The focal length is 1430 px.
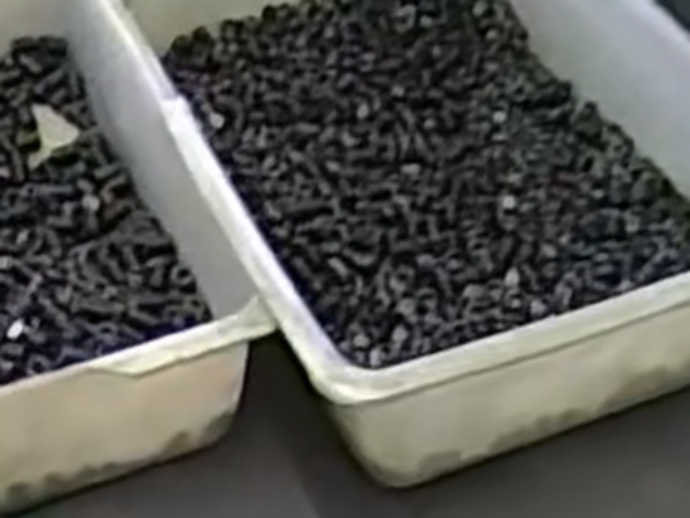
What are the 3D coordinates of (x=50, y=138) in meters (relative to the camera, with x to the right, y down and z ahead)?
(-0.090, -0.037, 0.441)

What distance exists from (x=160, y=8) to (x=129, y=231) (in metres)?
0.08

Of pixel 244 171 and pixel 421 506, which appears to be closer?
pixel 421 506

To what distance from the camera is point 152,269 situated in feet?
1.25

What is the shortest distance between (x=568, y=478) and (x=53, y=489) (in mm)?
124

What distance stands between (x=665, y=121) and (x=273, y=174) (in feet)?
0.35

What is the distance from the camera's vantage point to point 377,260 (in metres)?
0.37

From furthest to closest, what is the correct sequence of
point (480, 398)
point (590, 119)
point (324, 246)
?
point (590, 119) → point (324, 246) → point (480, 398)

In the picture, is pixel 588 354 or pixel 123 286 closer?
pixel 588 354

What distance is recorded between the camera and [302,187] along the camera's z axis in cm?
38.4

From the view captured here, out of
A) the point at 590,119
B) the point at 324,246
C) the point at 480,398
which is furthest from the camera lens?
the point at 590,119

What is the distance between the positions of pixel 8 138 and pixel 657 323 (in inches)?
8.58

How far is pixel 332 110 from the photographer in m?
0.41

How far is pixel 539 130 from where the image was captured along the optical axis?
417mm

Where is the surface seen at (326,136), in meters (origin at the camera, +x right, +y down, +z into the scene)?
(-0.005, -0.034, 0.403)

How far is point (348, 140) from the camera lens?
1.333 ft

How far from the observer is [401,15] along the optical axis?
0.45m

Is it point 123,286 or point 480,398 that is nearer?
point 480,398

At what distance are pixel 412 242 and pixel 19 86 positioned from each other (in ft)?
0.50

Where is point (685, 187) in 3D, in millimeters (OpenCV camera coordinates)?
(91, -19, 382)

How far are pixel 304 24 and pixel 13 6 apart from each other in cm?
9.1

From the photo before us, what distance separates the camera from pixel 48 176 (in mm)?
423

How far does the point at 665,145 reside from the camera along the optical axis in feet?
1.28
